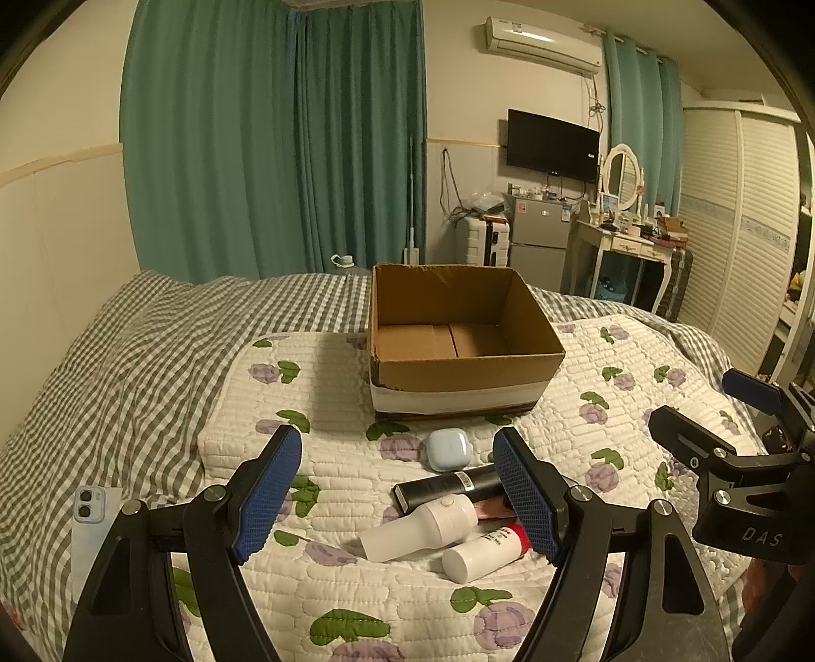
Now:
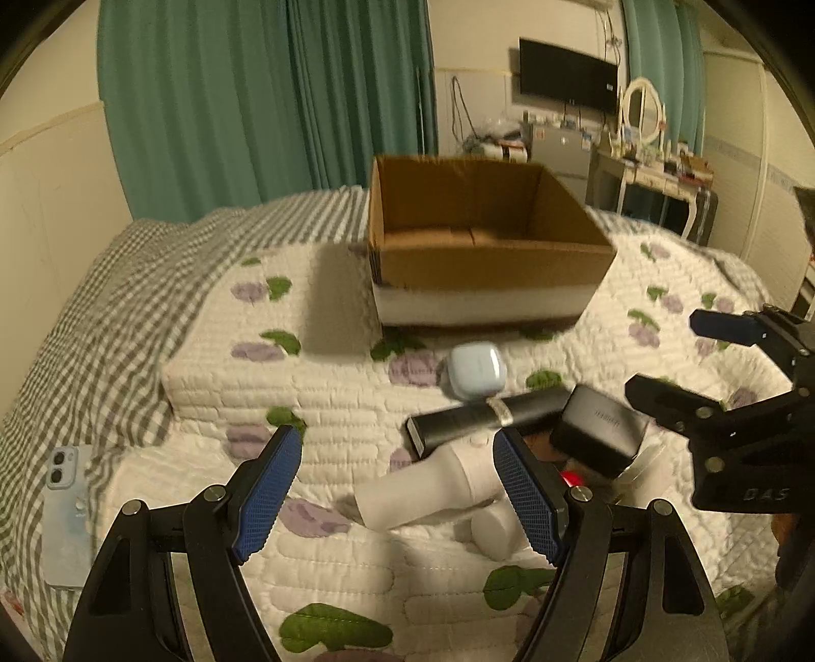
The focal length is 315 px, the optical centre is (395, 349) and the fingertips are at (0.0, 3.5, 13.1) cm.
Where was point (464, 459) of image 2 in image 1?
[437, 515]
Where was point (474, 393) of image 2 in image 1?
[446, 467]
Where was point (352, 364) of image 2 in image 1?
[352, 442]
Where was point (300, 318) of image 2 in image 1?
[308, 400]
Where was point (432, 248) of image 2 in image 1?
[417, 361]
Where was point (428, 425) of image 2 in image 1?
[410, 490]
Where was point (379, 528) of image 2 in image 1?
[377, 561]
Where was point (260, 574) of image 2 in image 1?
[294, 592]
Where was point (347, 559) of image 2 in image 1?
[357, 580]
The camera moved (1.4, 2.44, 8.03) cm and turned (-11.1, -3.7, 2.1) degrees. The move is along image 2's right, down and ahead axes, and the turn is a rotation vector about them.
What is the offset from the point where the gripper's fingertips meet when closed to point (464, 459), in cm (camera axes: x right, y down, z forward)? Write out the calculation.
Same point in image 1: (437, 515)
Lens distortion: too large to triangulate
Estimated depth ≈ 16.3 cm
Right of the camera ≈ 3.8 cm
Down from the camera ≈ 6.1 cm
From the fingertips = (right, down, depth) - fingertips = (3.8, 6.1, 16.3) - (0.0, 3.5, 13.1) = (3.8, 2.6, 3.2) cm
Between the fingers? no
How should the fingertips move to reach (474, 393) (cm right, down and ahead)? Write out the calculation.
Same point in image 1: (446, 467)
Lens distortion: small
With the camera's turn undone = (446, 467) rotated by (11.1, 3.7, -2.1) degrees = (467, 400)
Disparity in x = 467 - 474 = -7 px, too small to triangulate
Estimated depth ≈ 25.1 cm
Right of the camera ≈ 6.5 cm
Down from the camera ≈ 3.7 cm
From the fingertips = (right, down, depth) - fingertips = (6.5, 3.7, 25.1) - (0.0, 3.5, 13.1) = (6.5, 0.2, 12.0) cm
Between the fingers? no
